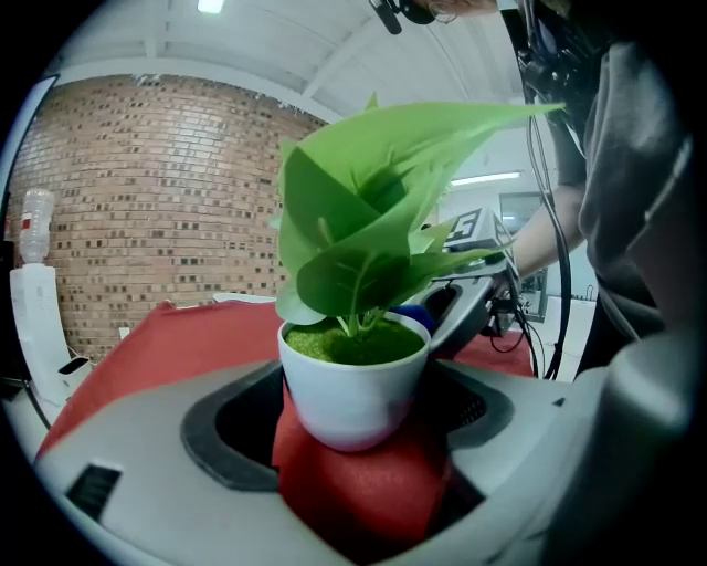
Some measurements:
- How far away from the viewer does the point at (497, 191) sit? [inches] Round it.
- 123 in
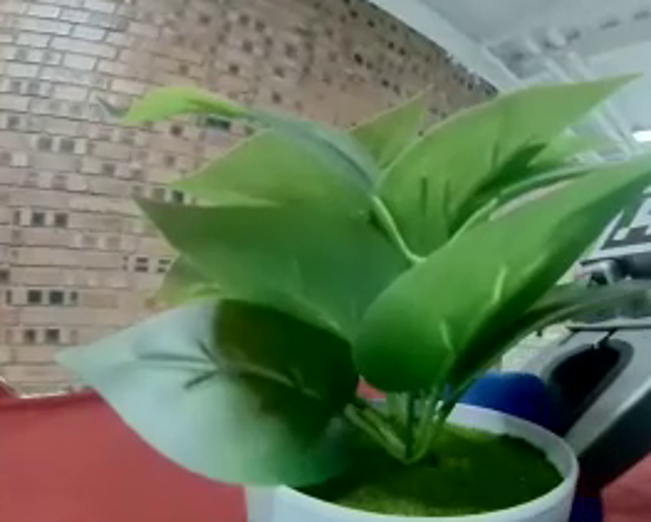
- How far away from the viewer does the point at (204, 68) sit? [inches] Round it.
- 63 in
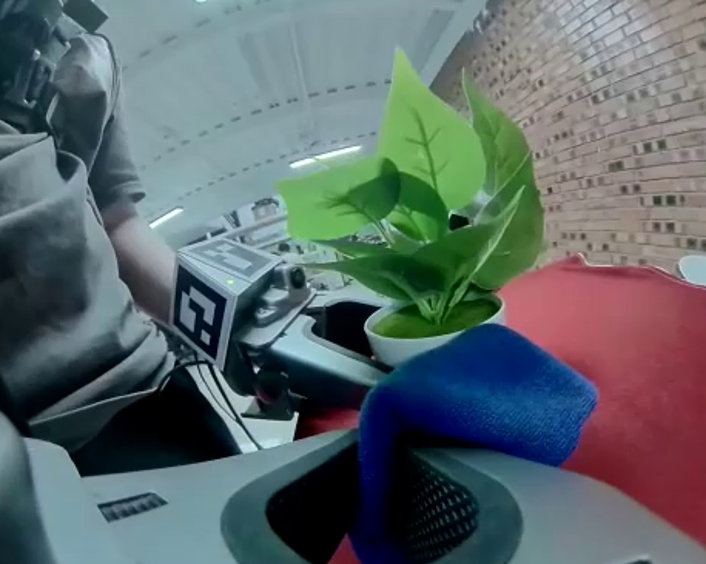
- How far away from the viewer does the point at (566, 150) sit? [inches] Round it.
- 42 in
